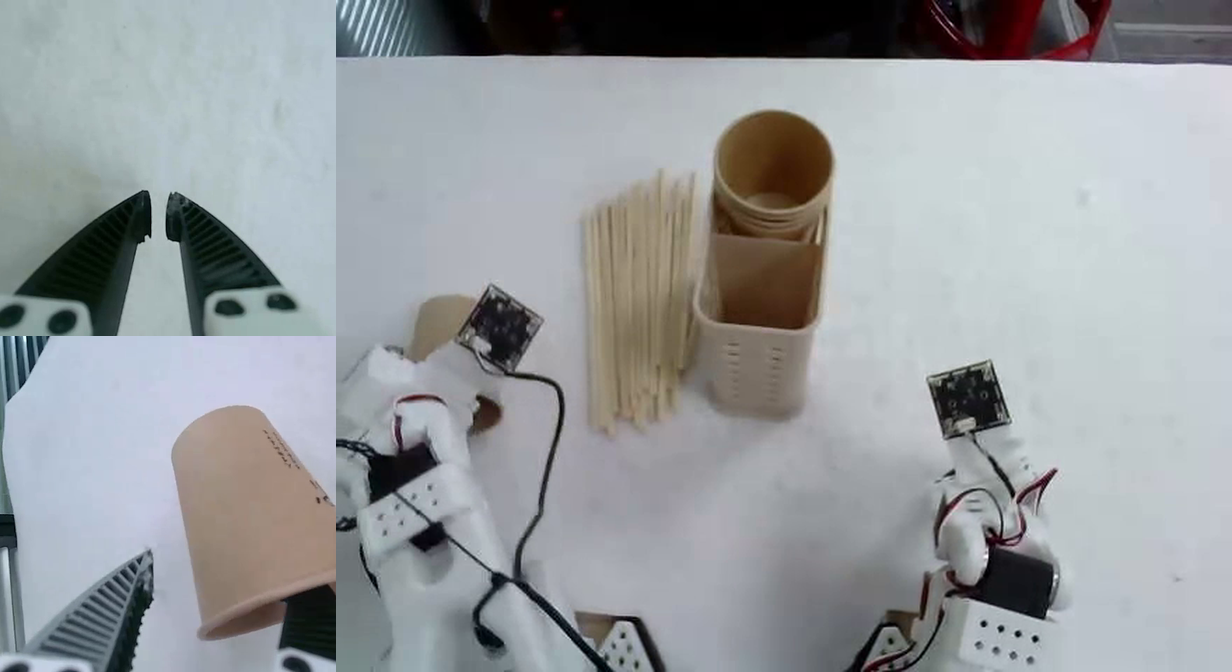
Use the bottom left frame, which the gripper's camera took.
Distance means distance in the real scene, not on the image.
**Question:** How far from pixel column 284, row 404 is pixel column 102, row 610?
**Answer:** 135 mm

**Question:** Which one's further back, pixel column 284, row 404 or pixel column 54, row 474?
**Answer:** Pixel column 54, row 474

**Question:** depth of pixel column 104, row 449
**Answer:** 291 mm

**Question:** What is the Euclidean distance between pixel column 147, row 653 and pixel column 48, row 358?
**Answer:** 375 mm

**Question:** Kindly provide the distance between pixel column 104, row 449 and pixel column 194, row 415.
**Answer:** 114 mm

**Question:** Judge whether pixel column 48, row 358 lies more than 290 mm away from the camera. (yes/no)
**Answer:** Yes

